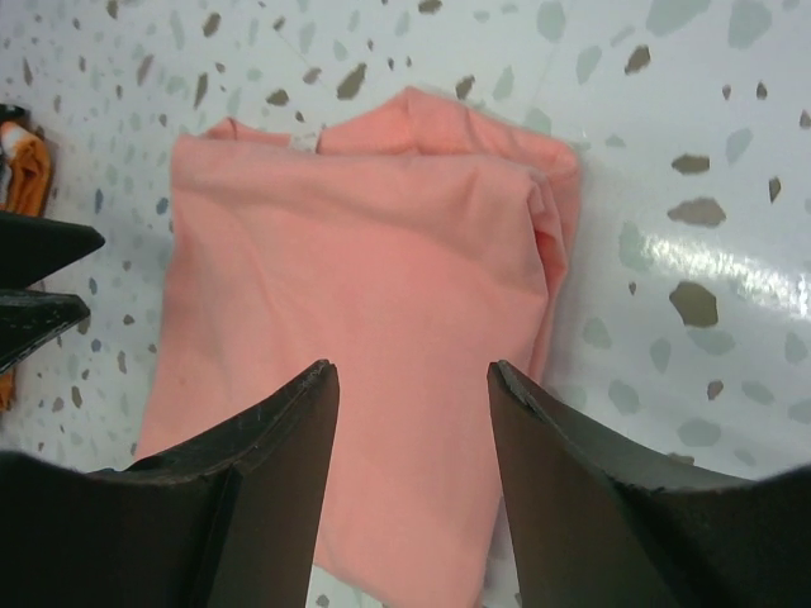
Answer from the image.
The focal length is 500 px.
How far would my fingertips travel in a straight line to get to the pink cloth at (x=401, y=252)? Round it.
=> ~11 centimeters
